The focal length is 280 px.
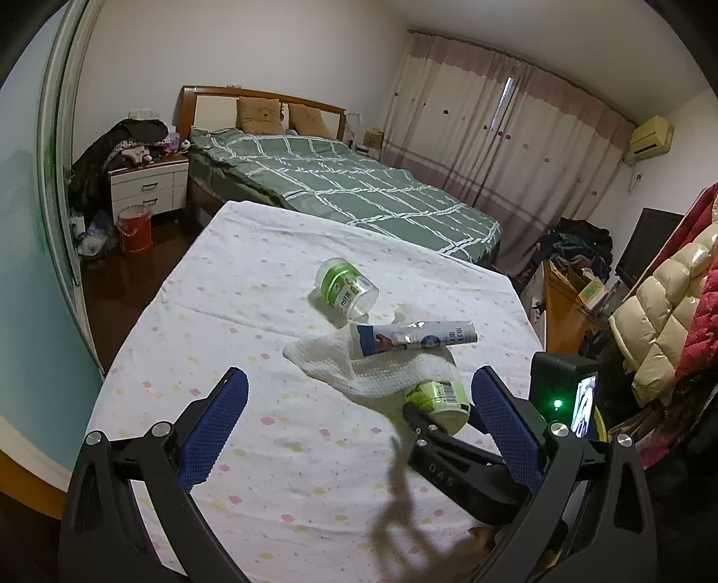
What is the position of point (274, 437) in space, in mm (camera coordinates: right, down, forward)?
(-68, 118, 202)

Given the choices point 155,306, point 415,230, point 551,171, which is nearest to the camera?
point 155,306

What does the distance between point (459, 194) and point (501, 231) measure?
102.4 cm

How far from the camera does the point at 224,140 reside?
1628 millimetres

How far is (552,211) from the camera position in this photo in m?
2.36

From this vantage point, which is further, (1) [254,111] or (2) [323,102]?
(2) [323,102]

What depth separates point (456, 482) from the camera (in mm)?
123

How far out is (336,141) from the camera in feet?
8.13

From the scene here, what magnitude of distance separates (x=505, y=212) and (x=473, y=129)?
104.2 centimetres

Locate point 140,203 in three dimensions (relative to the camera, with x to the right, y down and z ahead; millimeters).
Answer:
(-1429, -615, 1343)

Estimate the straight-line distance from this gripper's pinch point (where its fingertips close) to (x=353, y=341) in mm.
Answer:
156

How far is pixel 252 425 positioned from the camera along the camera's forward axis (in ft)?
0.67

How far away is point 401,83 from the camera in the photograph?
9.032 feet

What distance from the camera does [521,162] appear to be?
2.38 metres

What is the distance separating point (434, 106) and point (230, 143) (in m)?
2.45

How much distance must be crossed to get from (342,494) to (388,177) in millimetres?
2180

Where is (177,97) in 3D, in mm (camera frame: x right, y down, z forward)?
(-1345, -1500, 1342)

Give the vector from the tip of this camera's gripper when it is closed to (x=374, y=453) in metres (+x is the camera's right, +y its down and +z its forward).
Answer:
(0.016, 0.105, 0.087)

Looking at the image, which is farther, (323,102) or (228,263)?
(323,102)

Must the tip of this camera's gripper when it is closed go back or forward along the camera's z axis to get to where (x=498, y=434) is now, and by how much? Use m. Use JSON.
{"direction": "back", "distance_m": 0.049}

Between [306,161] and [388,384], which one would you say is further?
[306,161]

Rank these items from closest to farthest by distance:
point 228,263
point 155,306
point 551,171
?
1. point 155,306
2. point 228,263
3. point 551,171

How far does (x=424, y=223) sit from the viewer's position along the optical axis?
133.1 centimetres

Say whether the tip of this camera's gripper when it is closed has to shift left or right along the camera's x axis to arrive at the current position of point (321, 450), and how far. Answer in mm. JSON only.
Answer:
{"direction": "left", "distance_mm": 29}

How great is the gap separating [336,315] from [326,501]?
0.739 feet

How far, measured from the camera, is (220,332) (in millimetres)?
269

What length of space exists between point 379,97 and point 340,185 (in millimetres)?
2479
